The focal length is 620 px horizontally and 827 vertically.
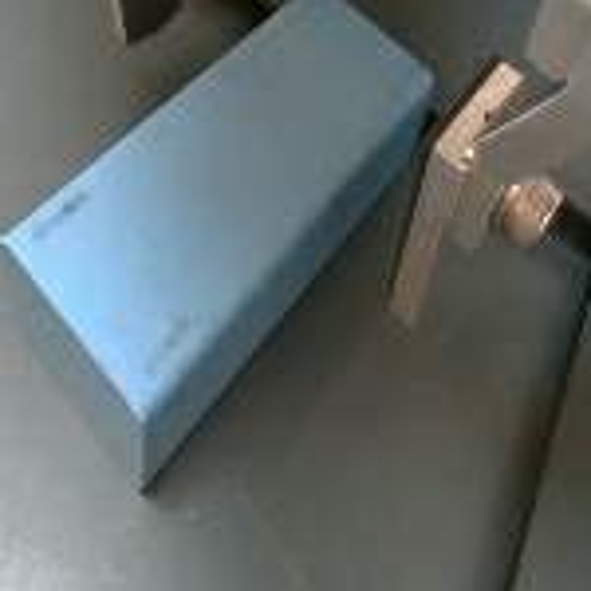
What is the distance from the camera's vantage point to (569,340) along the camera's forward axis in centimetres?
16.3

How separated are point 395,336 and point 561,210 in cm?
6.0

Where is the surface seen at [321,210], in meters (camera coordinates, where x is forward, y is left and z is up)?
(0.131, -0.005, 0.014)

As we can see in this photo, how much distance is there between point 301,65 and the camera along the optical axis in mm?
149

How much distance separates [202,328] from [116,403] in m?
0.018

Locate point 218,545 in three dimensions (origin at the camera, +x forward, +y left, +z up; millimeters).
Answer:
(122, 15, -37)

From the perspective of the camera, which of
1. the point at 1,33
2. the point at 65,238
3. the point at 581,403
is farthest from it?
the point at 1,33

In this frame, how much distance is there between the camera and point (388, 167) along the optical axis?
0.158 meters

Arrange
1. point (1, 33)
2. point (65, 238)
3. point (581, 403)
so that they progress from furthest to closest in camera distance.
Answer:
point (1, 33), point (581, 403), point (65, 238)

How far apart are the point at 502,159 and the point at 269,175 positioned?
4.9 centimetres

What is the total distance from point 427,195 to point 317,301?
0.044m

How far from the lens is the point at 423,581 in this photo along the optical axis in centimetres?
12.9

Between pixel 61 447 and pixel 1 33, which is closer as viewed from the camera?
pixel 61 447

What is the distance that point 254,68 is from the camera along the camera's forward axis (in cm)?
14.5

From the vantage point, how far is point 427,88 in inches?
6.14

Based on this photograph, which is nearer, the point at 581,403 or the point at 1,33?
the point at 581,403

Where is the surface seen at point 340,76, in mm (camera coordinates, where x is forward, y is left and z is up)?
(150, -11, 40)

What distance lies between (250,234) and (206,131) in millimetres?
23

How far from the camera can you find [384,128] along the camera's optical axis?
14.5 cm

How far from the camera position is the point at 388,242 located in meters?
0.164

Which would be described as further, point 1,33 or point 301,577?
point 1,33

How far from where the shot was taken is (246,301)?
0.118 m
